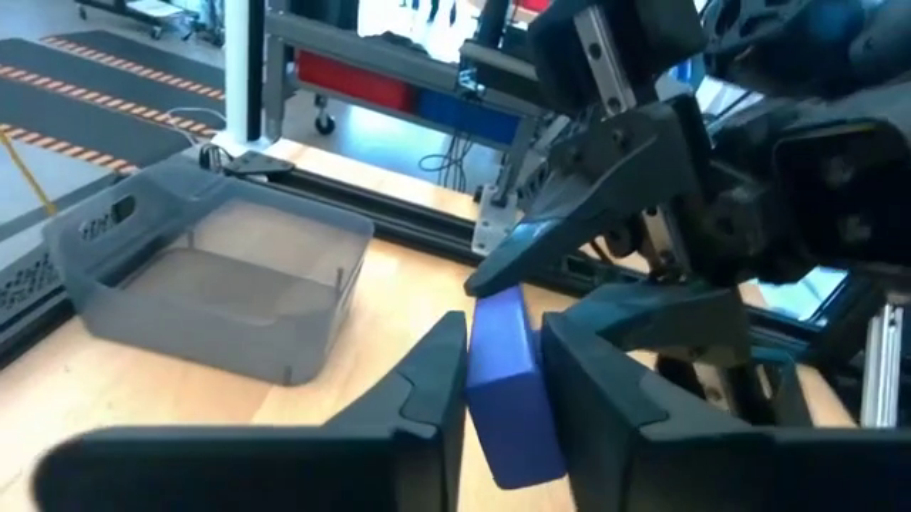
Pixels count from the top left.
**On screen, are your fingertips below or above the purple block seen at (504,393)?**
Above.

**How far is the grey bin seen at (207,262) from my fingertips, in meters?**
roughly 0.394 meters

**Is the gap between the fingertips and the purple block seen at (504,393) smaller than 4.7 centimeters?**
Yes.

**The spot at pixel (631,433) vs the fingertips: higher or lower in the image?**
Lower.

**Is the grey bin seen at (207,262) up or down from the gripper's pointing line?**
Down.

